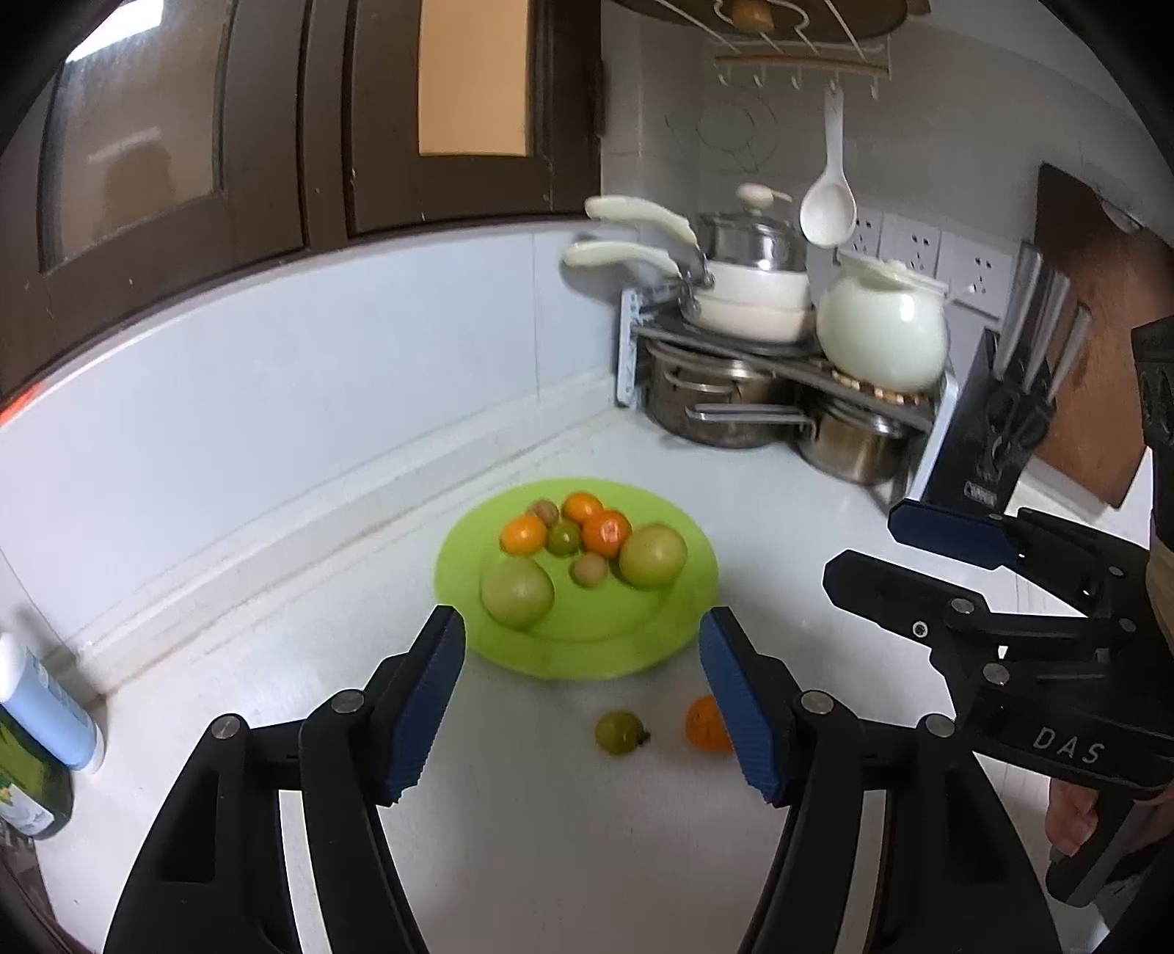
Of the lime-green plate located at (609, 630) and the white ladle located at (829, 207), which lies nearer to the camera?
The lime-green plate.

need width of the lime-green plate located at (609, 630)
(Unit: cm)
21.9 cm.

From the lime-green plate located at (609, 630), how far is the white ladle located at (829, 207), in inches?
20.3 in.

